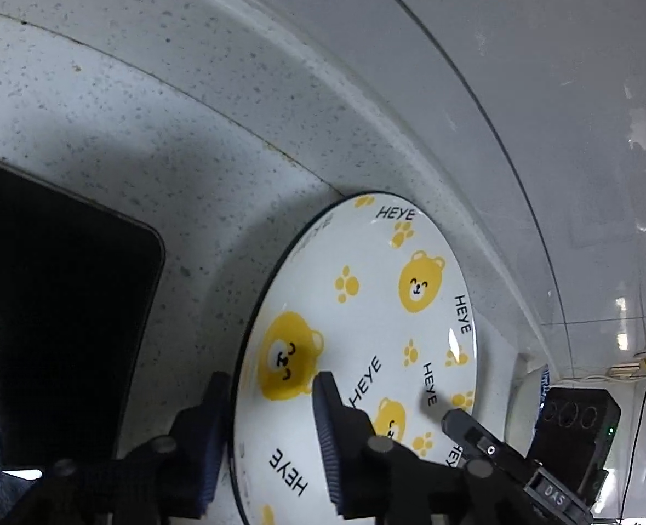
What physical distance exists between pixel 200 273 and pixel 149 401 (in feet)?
0.162

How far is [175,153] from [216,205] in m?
0.026

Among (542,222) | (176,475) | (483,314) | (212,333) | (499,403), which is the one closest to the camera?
(176,475)

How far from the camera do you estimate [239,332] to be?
0.409 feet

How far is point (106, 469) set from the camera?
0.176 ft

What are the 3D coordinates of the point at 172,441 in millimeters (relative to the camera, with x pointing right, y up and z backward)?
(-36, -44, -69)

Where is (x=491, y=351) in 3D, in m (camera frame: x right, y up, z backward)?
(0.191, -0.092, -0.334)

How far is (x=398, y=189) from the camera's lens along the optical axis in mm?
160

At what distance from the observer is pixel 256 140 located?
0.139 meters

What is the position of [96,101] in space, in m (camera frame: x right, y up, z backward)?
(-0.078, 0.061, -0.091)

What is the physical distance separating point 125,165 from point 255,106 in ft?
0.178

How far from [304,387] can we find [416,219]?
0.103 meters

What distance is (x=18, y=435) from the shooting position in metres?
0.057

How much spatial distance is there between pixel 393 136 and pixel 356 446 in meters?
0.114

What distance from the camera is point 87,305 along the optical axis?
0.082 m

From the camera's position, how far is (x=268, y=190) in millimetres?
141

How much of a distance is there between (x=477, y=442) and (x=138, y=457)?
213mm

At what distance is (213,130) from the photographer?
125 millimetres

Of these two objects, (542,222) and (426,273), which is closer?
(542,222)

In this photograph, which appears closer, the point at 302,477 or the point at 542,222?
the point at 302,477

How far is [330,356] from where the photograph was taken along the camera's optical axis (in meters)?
0.152

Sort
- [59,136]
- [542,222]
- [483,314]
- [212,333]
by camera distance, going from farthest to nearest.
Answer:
[483,314]
[542,222]
[212,333]
[59,136]
